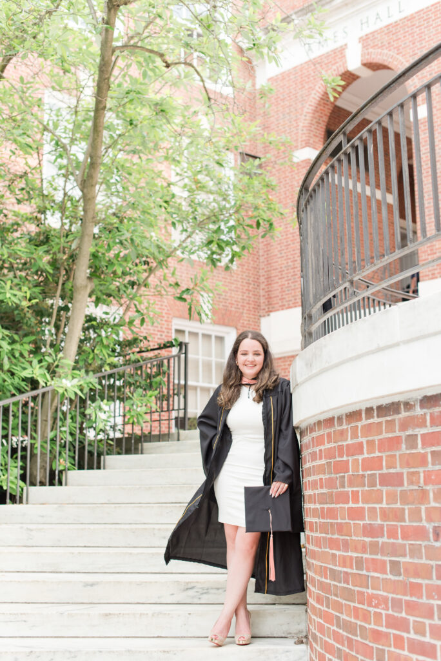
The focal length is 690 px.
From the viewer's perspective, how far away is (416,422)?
2.85 m

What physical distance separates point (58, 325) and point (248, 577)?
5.02 meters

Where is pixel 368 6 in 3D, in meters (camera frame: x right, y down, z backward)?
(2.69, -5.89, -12.58)

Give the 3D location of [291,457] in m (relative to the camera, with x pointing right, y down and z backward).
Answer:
(0.41, 0.74, -4.02)

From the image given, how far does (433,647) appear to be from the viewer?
8.73 ft

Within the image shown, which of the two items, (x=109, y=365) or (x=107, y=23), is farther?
(x=109, y=365)

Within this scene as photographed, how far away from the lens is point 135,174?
833 centimetres

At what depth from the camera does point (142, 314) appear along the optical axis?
8453mm

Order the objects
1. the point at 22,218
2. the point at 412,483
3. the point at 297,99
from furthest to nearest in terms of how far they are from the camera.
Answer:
the point at 297,99 → the point at 22,218 → the point at 412,483

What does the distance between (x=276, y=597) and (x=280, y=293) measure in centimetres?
958

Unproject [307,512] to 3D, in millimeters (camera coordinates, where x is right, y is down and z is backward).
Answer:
(497, 1044, -3969)

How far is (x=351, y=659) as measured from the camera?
321cm

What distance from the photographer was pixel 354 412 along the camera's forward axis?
327 cm

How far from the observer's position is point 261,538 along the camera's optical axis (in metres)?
4.24

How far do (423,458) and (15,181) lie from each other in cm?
693

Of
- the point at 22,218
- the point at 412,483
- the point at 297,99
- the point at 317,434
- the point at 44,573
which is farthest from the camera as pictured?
the point at 297,99

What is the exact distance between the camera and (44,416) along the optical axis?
7719 millimetres

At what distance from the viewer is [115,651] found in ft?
13.4

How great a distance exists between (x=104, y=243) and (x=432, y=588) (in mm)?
6367

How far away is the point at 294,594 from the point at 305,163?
397 inches

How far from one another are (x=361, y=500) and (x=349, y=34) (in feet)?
38.1

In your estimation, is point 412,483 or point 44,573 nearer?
point 412,483
